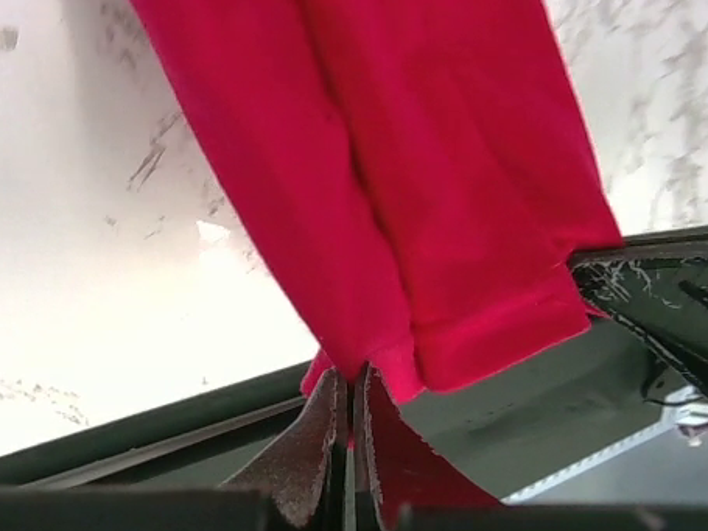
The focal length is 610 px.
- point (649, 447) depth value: 46.5 centimetres
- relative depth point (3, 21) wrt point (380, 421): 7.0 centimetres
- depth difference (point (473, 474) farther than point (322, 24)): 17.9 centimetres
